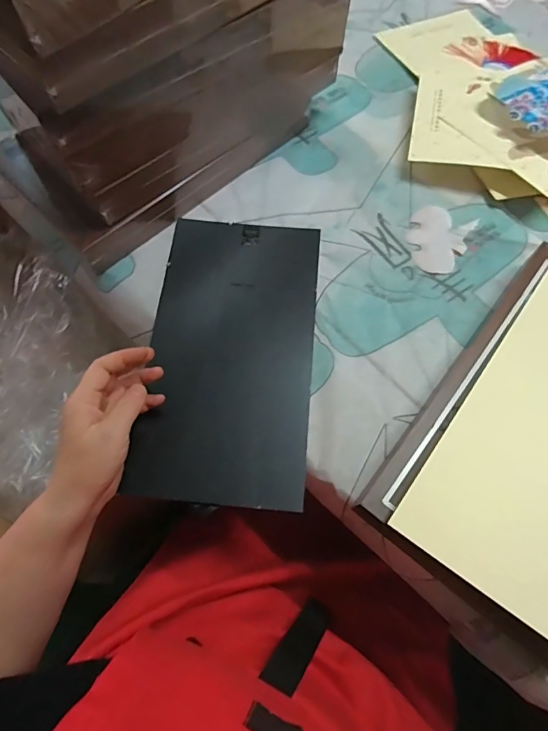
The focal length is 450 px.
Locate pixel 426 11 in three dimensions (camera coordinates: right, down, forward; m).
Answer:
(0.247, -0.575, 0.725)

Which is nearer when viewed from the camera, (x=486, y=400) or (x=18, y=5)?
(x=18, y=5)

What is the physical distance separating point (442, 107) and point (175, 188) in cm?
35.5

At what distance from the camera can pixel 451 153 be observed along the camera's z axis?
1.780 feet

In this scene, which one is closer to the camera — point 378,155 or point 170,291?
point 170,291

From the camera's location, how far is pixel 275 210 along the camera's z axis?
551mm

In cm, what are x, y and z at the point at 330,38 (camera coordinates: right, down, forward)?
(6.4, -36.5, 49.9)

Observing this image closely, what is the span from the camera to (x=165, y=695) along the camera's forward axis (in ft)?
0.887

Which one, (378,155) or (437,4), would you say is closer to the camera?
(378,155)

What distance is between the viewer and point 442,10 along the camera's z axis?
726 millimetres

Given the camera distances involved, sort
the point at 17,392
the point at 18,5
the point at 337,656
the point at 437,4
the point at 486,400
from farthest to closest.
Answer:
the point at 437,4 > the point at 17,392 > the point at 337,656 > the point at 486,400 > the point at 18,5

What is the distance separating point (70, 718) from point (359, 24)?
2.961 feet

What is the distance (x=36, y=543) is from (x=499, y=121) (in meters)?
0.668

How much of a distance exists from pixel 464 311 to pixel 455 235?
0.346 ft

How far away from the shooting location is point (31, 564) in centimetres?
33.1

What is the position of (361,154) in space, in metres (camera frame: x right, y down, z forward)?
(0.114, -0.276, 0.585)

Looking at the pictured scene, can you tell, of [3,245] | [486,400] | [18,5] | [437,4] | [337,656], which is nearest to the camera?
[18,5]

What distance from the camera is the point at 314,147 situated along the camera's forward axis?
1.937 feet

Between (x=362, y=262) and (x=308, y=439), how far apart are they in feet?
0.721

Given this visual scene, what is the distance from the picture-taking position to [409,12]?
726mm

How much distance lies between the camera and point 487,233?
0.538 meters

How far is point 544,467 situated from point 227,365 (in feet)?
0.997

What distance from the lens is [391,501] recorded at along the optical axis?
37.1 cm
